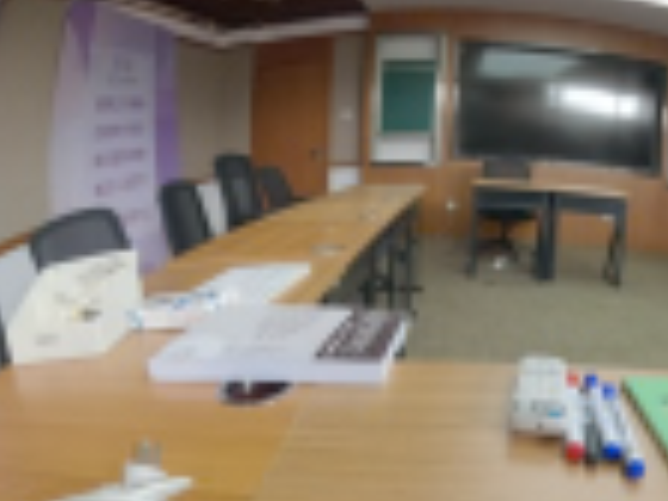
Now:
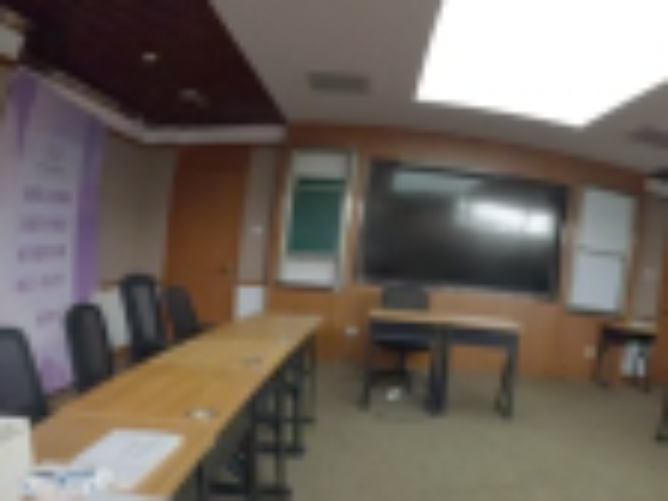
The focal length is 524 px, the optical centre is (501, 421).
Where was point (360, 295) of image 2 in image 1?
[459, 169]
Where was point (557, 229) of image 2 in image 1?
[657, 107]
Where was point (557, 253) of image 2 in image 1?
[658, 131]
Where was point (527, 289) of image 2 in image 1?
[629, 164]
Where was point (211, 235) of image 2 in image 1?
[298, 123]
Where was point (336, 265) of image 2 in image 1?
[432, 143]
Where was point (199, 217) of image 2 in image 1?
[284, 108]
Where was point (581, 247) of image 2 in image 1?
out of view
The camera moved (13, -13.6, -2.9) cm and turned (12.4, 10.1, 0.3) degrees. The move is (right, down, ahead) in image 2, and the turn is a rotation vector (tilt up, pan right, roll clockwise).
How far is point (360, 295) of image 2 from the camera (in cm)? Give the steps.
Same point in image 1: (459, 169)
Lens distortion: too large to triangulate
Estimated depth ≈ 533.3 cm
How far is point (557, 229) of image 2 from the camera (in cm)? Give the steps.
Same point in image 1: (657, 107)
Lens distortion: too large to triangulate
Estimated depth ≈ 565.5 cm
